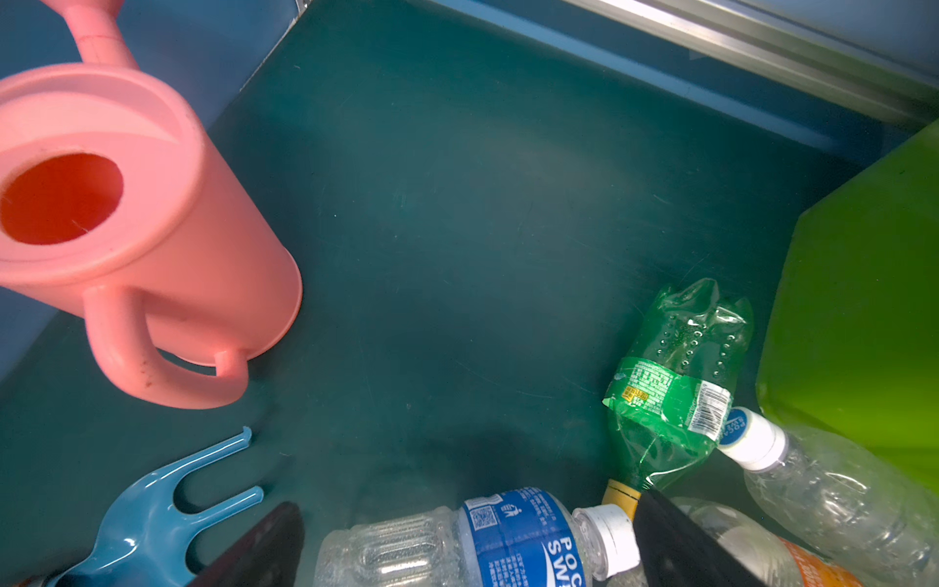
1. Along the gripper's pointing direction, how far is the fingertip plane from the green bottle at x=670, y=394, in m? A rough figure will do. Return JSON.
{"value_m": 0.10}
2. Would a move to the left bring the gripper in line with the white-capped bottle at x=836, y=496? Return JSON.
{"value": false}
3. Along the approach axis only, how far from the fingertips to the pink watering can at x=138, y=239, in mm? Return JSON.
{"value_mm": 56}
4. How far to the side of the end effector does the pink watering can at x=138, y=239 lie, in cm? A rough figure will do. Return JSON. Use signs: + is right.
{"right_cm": -11}
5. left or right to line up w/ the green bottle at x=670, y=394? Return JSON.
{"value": "right"}
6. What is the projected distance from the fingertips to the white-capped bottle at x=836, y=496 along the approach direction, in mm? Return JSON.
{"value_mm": 58}
